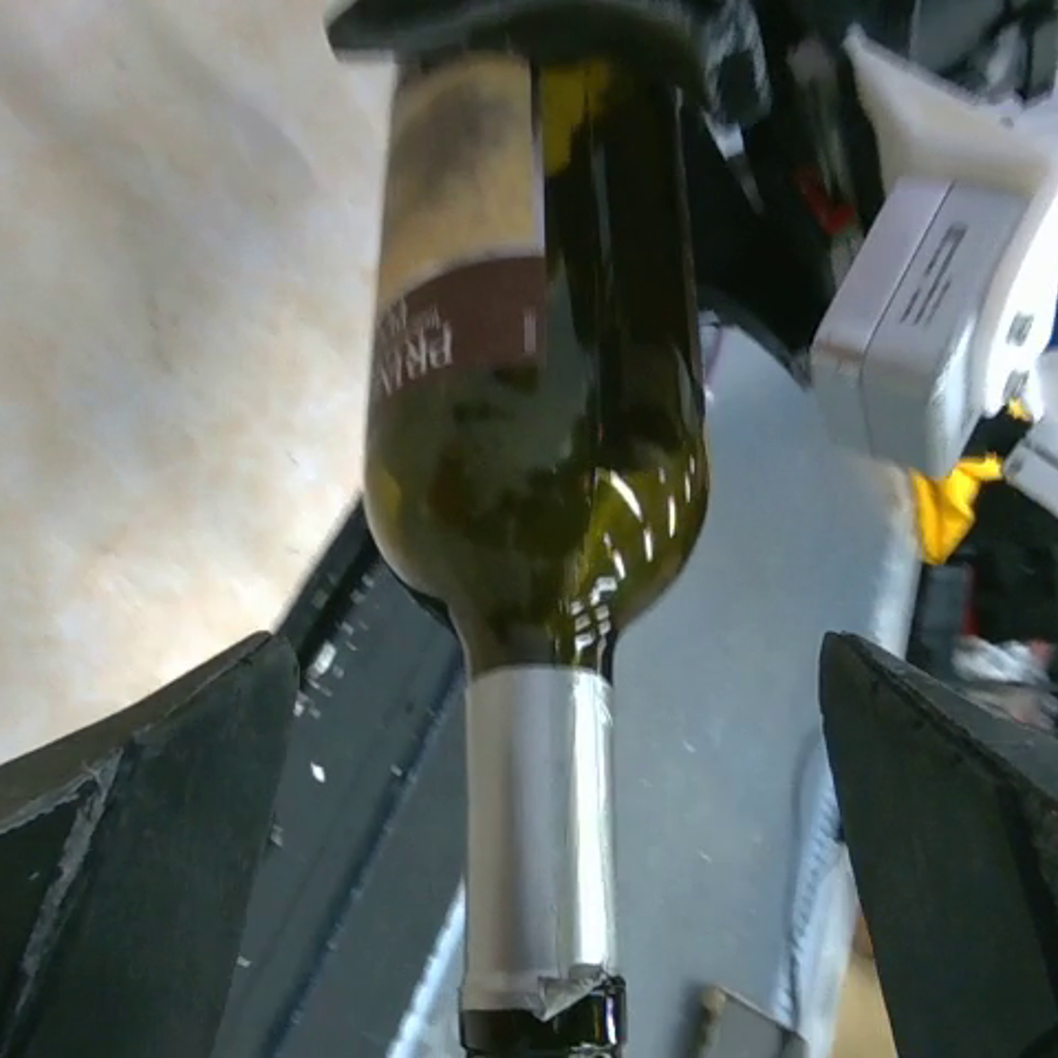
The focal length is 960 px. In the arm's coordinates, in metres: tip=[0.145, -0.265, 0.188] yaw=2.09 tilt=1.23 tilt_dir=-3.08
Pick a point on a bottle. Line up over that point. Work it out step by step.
Bottle: at (534, 461)
Where the gripper would land: (45, 655)
Error right in the picture: about 0.015 m
Error up in the picture: about 0.035 m
Picture right, in the arm's axes = (cos(yaw), sin(yaw)) = (cos(2.09), sin(2.09)) = (-0.496, 0.868)
Picture up, in the arm's axes = (-sin(yaw), cos(yaw)) = (-0.868, -0.496)
Move = error right * picture right + error up * picture up = 0.015 * (-0.496, 0.868) + 0.035 * (-0.868, -0.496) = (-0.038, -0.004) m
Goal = tip + move = (0.145, -0.265) + (-0.038, -0.004) = (0.107, -0.269) m
Distance to move = sqrt((-0.038)^2 + (-0.004)^2) = 0.038 m
Already lined up (within 0.02 m)? 0.038 >= 0.02, so no
